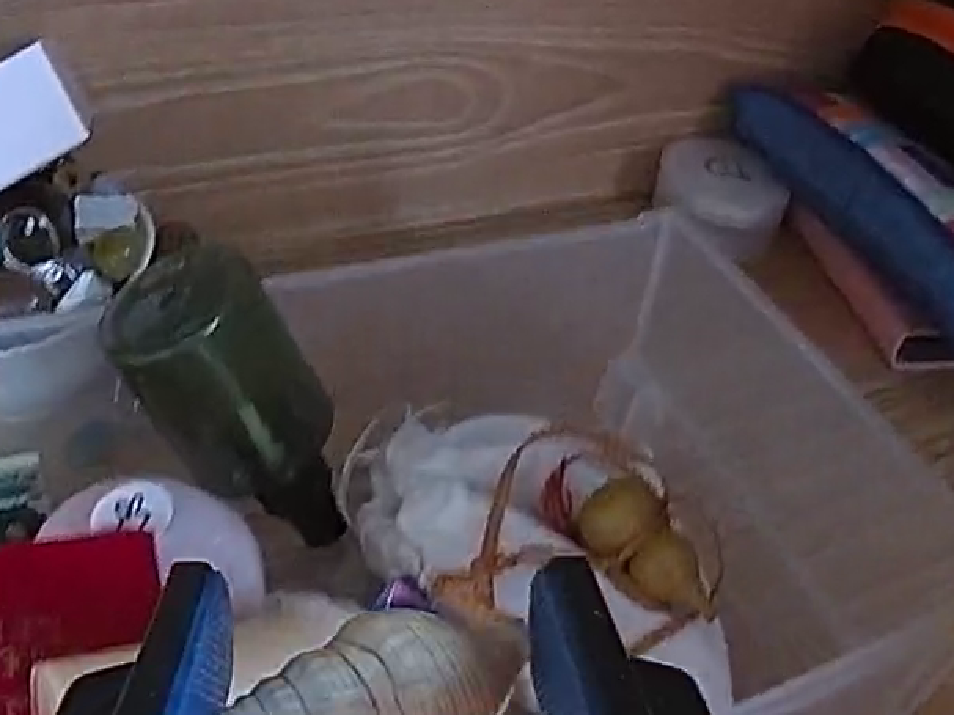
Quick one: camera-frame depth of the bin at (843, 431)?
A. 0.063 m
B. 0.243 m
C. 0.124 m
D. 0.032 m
B
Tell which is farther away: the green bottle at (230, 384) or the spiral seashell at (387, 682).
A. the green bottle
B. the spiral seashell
A
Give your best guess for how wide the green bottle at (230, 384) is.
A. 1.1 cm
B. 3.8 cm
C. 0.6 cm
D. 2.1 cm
B
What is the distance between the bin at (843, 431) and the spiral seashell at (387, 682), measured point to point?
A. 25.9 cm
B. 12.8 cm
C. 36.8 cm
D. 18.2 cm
D
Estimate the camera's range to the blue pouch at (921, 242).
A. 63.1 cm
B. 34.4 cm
B
